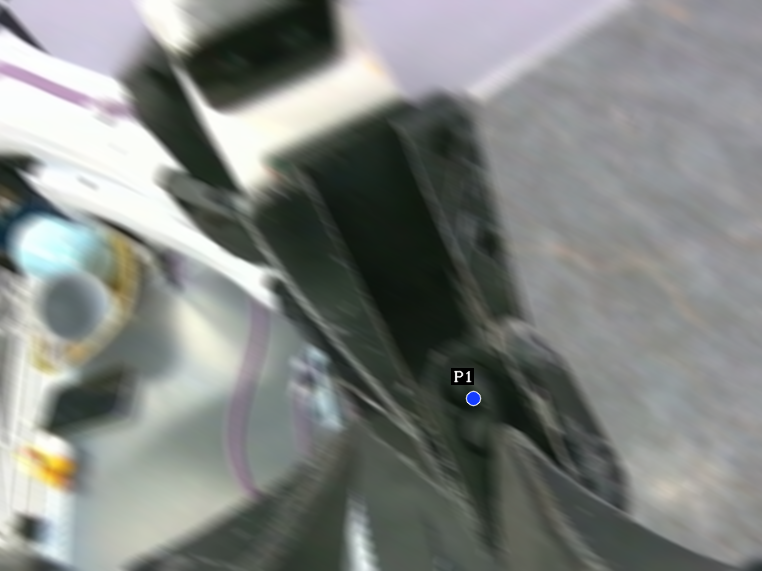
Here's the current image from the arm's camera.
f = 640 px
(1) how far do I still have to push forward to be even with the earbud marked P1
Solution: Around 1.1in forward.
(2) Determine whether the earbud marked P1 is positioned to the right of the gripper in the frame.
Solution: yes
